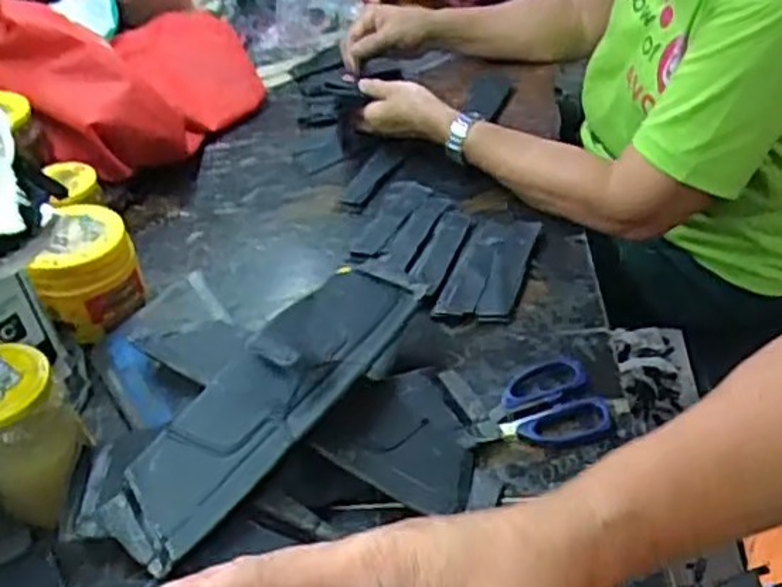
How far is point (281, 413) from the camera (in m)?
0.60
